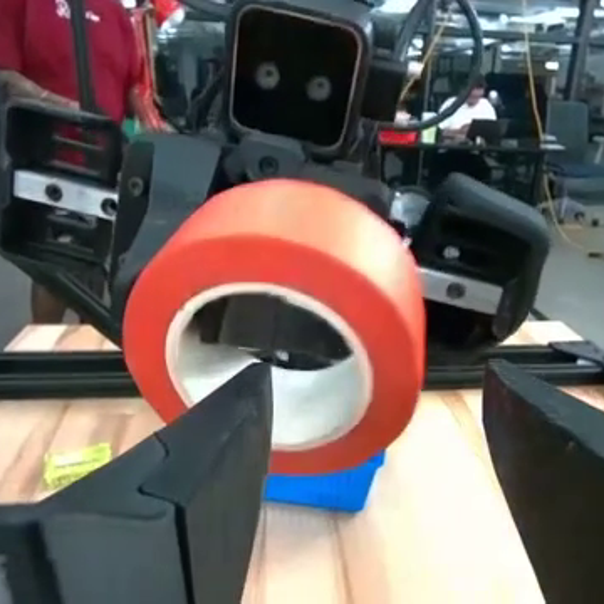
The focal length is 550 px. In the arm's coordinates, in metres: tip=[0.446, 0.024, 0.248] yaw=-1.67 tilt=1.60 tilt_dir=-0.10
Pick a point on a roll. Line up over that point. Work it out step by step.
Roll: at (282, 319)
Going straight down, the gripper lands at: (390, 392)
Offset right in the image: about -0.022 m
Offset up in the image: about 0.012 m
Image right, in the arm's axes = (cos(yaw), sin(yaw)) = (cos(-1.67), sin(-1.67)) = (-0.099, -0.995)
Image up, in the arm's axes = (-sin(yaw), cos(yaw)) = (0.995, -0.099)
Move = offset right * image right + offset up * image up = -0.022 * (-0.099, -0.995) + 0.012 * (0.995, -0.099) = (0.014, 0.021) m
Target = tip + move = (0.446, 0.024) + (0.014, 0.021) = (0.460, 0.045) m
Length of the move = sqrt(0.014^2 + 0.021^2) = 0.025 m
Lined up before moving (within 0.02 m)? 0.025 >= 0.02, so no
